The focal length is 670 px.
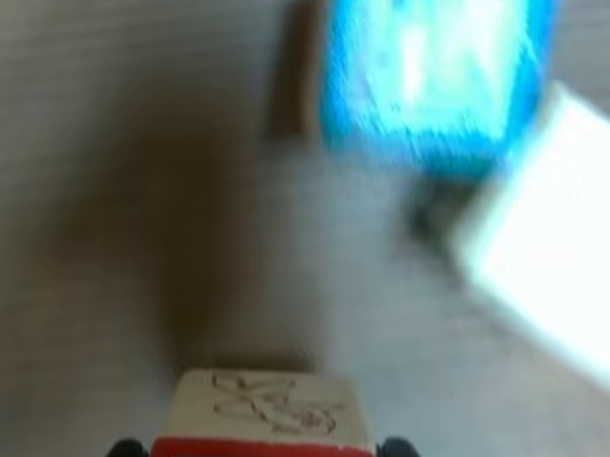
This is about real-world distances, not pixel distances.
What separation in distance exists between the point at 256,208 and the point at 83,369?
4.7 cm

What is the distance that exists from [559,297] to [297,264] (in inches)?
1.90

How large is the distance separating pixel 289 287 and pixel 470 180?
0.137 feet

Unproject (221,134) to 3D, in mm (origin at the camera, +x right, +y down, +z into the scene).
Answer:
(-16, -17, 124)

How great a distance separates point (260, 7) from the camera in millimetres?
121

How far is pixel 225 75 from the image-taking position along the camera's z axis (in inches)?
4.83

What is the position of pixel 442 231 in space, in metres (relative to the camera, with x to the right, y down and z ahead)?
(0.022, 0.001, 0.112)

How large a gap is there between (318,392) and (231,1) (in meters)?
0.070

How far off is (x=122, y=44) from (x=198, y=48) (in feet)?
0.046

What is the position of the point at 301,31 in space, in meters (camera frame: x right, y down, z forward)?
(-0.001, -0.036, 0.122)

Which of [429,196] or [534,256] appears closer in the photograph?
[534,256]

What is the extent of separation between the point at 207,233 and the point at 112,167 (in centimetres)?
2.2

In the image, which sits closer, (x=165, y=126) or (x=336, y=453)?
(x=336, y=453)

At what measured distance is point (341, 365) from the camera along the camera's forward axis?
0.134 meters

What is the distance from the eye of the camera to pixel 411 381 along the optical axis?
0.135m

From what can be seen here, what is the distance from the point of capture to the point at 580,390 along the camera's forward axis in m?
0.138

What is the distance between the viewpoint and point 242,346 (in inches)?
5.17

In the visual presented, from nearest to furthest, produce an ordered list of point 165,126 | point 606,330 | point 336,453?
point 336,453
point 606,330
point 165,126

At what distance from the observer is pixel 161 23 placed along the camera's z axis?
0.121m

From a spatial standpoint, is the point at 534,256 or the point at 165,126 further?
the point at 165,126

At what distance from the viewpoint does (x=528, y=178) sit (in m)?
0.097

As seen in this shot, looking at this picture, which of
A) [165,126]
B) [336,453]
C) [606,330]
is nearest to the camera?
[336,453]

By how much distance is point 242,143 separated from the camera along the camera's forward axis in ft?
0.409
